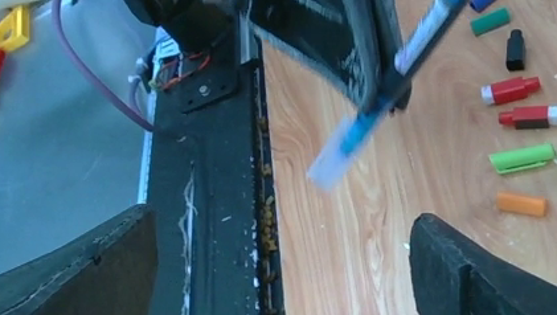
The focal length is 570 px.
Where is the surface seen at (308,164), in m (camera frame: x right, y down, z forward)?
(0.026, 0.006, 0.477)

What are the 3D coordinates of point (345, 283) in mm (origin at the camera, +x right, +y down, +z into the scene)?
(48, 89, 402)

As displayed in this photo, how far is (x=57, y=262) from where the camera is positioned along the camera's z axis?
0.10 m

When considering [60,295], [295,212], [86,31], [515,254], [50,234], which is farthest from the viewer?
[86,31]

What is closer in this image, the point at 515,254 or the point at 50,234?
the point at 515,254

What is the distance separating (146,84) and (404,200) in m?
0.36

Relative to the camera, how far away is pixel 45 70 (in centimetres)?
80.8

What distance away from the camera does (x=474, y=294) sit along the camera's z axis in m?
0.09

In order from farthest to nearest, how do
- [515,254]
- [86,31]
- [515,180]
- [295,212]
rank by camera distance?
[86,31] → [295,212] → [515,180] → [515,254]

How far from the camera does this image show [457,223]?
1.255 feet

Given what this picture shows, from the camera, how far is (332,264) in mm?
415

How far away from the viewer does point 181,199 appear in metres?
0.53

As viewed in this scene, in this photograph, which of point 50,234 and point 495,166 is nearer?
point 495,166

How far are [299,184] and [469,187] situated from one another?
14.0 centimetres

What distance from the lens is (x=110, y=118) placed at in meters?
0.66

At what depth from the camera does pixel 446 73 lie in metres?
0.45

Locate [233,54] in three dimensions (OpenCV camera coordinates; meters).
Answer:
(-0.046, -0.108, 0.599)

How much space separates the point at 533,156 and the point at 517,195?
29 millimetres

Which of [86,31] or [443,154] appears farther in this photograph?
[86,31]

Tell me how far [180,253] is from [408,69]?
1.126 feet

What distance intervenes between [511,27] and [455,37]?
4.5cm

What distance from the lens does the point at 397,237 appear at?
40.0cm

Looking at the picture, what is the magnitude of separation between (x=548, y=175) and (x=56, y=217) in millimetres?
484
